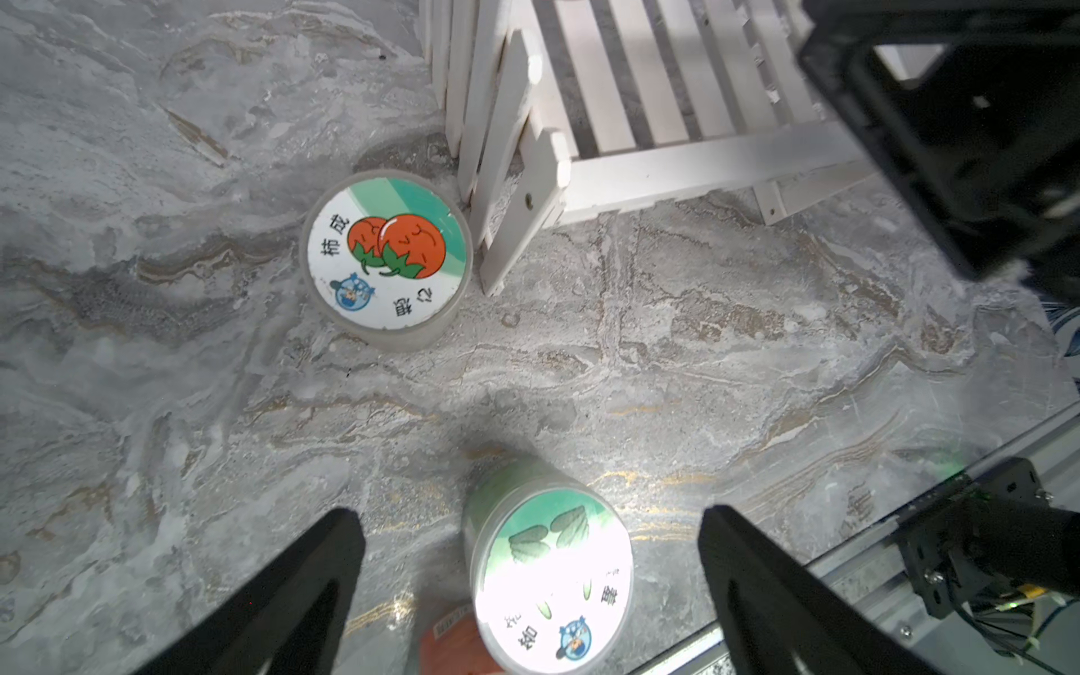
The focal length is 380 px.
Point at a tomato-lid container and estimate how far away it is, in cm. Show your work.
Position in the image: (388, 249)
Opposite edges: (342, 326), (432, 185)
Apparent size = √((432 - 342)² + (326 - 185)²) = 167 px
True size ≈ 8.2 cm
Distance = focal length × true size / apparent size = 380 × 8.2 / 167 = 18.7 cm
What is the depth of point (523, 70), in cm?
13.6
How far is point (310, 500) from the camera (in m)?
0.236
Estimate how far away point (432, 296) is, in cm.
19.0
